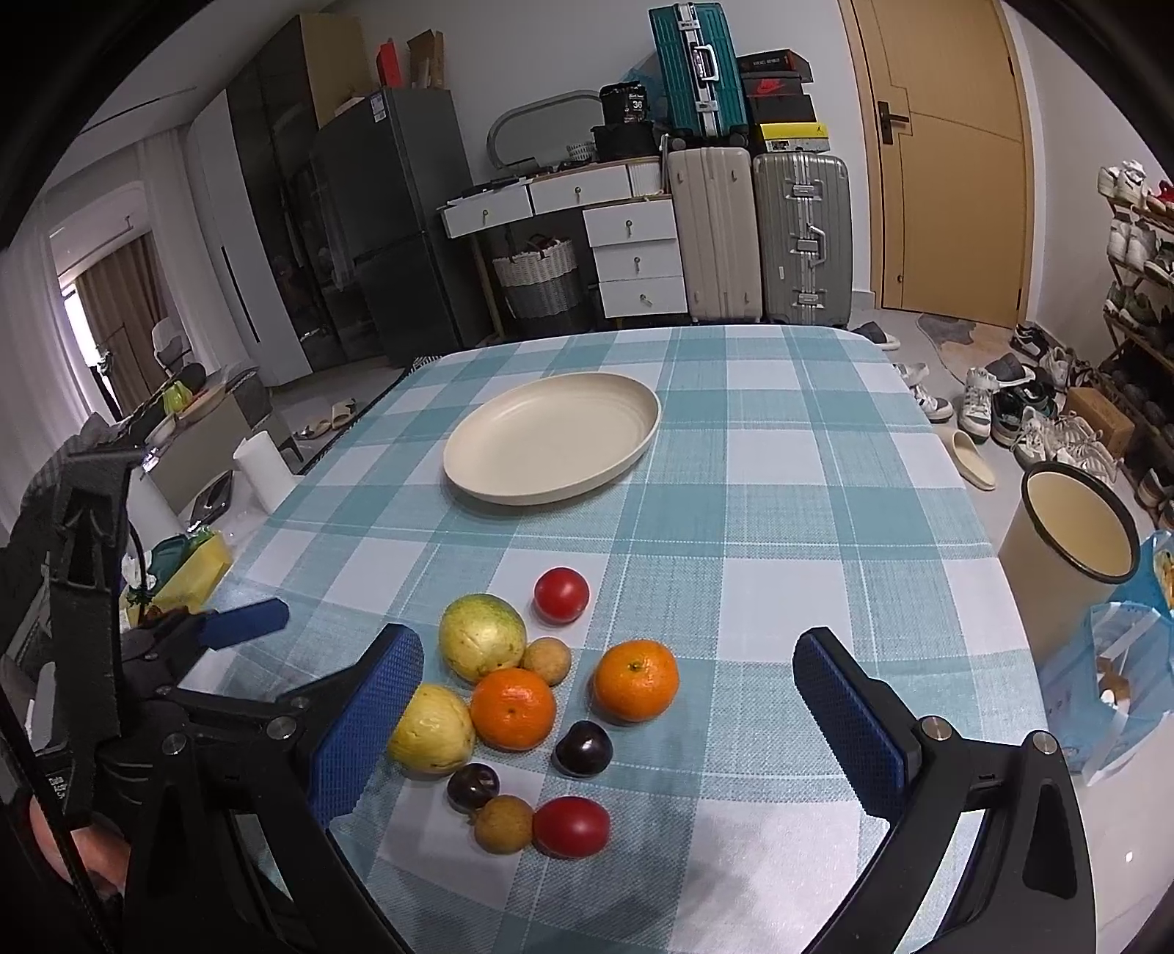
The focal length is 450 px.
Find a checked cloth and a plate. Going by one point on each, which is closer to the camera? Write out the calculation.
Checked cloth: pixel (792, 494), depth ~ 30.8 cm
Plate: pixel (552, 439), depth ~ 41.3 cm
Depths: 30.8 < 41.3
Answer: checked cloth
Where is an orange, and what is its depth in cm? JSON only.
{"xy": [511, 707], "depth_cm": 19.0}
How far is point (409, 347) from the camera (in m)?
2.121
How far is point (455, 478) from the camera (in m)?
0.352
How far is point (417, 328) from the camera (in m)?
2.020
